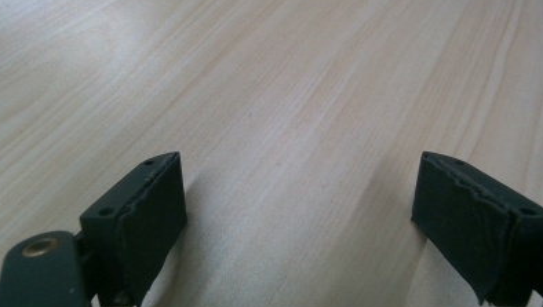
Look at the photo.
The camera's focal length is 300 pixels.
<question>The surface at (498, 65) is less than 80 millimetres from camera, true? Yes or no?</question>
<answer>No</answer>
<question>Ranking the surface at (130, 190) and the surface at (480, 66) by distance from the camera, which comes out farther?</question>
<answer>The surface at (480, 66)</answer>
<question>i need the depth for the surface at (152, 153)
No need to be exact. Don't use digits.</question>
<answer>One hundred nineteen millimetres</answer>
